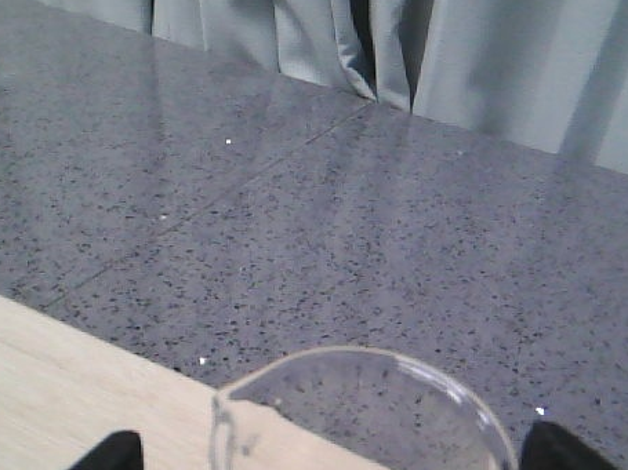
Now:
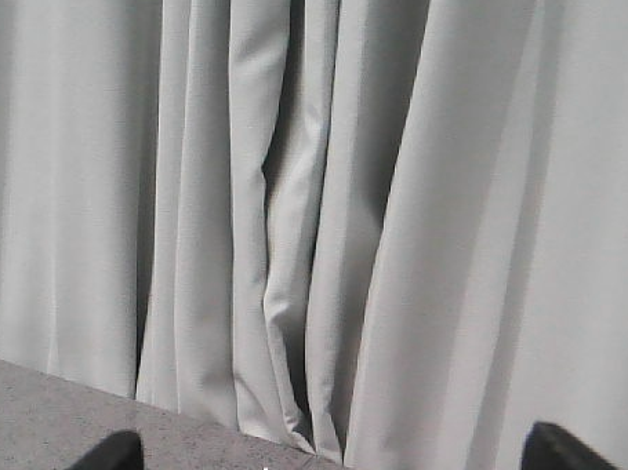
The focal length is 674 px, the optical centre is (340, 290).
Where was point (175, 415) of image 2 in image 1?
[201, 52]
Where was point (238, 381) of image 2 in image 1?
[279, 4]
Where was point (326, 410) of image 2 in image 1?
[394, 32]
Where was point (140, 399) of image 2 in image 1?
[157, 34]
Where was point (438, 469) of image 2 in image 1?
[535, 118]
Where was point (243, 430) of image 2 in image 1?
[285, 72]
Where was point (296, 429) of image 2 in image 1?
[352, 64]
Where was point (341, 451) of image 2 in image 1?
[410, 95]
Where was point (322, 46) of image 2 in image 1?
out of view
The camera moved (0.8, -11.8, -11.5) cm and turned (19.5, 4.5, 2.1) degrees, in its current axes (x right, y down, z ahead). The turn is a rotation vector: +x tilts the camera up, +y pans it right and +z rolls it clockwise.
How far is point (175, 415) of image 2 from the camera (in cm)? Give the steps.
Match in image 1: (201, 52)
Lens distortion: small
Corrected for the turn = (201, 52) rotated by (-19.5, -4.5, -2.1) degrees = (150, 294)
Shift in y = 294 - 415 = -121 px
Pixels from centre = 294 - 290 = 4 px
Depth = (focal length × move down - pixels from centre × move ahead) / shift = (674 × (-11.8) - 4 × (-11.5)) / (-121) = (-7953.2 - (-46)) / (-121) = -7907.2 / (-121) = 65.3 cm
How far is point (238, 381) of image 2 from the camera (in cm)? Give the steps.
Match in image 1: (279, 4)
Lens distortion: small
Corrected for the turn = (279, 4) rotated by (-19.5, -4.5, -2.1) degrees = (226, 251)
Shift in y = 251 - 381 = -130 px
Pixels from centre = 251 - 290 = -39 px
Depth = (focal length × move down - pixels from centre × move ahead) / shift = (674 × (-11.8) - (-39) × (-11.5)) / (-130) = (-7953.2 - 448.5) / (-130) = -8401.7 / (-130) = 64.6 cm
